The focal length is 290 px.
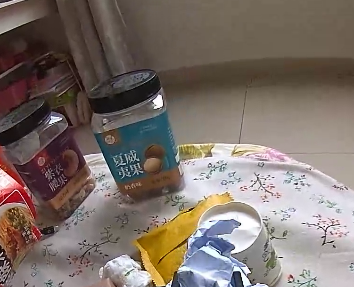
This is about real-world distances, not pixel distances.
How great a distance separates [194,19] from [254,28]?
0.31m

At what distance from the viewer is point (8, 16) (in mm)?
971

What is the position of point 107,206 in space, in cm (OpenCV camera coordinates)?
(-10.0, 8.6, 39.9)

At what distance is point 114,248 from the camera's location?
1.082 ft

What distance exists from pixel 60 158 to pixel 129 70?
3.669 ft

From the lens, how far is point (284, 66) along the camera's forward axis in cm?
143.4

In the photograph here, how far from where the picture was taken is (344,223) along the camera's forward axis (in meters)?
0.29

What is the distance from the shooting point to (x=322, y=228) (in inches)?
10.79

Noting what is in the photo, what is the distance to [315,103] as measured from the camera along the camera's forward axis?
3.646ft

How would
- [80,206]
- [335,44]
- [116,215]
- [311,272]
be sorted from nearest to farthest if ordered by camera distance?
[311,272], [116,215], [80,206], [335,44]

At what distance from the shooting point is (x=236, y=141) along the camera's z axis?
0.99 m

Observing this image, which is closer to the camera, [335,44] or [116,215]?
[116,215]

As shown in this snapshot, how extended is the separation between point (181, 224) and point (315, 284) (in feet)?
0.51

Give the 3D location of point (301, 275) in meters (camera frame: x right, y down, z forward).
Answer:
(0.121, 0.124, 0.241)

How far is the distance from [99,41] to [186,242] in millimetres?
1248

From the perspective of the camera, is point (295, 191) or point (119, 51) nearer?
point (295, 191)

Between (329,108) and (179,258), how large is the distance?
3.343ft

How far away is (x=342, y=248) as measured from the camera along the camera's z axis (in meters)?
0.25

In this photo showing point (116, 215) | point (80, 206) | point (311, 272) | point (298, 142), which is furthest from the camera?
point (298, 142)

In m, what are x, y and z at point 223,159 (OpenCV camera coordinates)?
(0.069, 0.023, 0.428)

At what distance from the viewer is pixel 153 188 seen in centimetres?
38.9

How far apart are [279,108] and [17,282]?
42.76 inches
